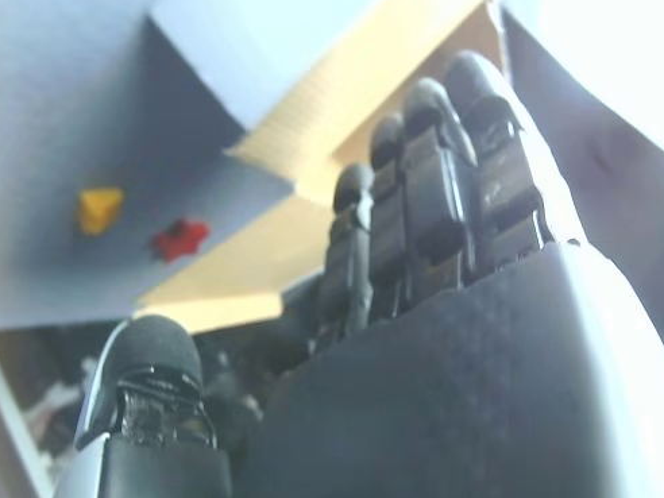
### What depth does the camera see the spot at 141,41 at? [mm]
309 mm

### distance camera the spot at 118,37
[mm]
297 mm

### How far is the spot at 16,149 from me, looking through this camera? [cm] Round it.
32 cm

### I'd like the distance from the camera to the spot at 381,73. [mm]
217 mm

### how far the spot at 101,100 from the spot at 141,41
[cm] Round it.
5 cm

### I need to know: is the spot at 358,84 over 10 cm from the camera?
yes

